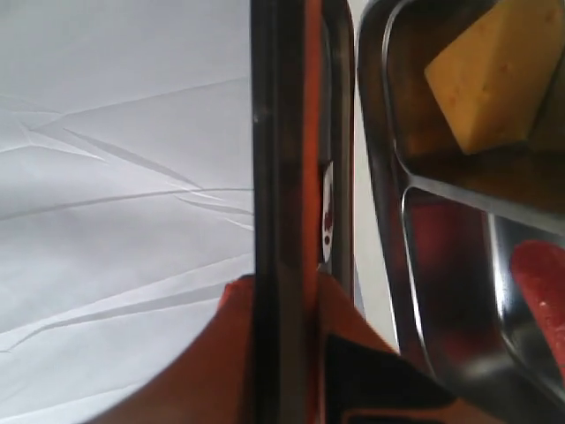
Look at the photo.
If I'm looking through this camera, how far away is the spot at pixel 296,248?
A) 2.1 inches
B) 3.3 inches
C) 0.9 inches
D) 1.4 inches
B) 3.3 inches
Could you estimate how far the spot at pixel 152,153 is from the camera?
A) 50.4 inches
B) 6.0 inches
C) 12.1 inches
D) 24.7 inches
D) 24.7 inches
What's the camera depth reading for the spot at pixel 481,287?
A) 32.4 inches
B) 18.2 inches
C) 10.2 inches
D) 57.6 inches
C) 10.2 inches
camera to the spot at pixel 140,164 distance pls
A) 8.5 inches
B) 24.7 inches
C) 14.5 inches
B) 24.7 inches
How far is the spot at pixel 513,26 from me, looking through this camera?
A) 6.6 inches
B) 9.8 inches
A) 6.6 inches
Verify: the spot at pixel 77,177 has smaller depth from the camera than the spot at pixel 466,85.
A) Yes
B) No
B) No
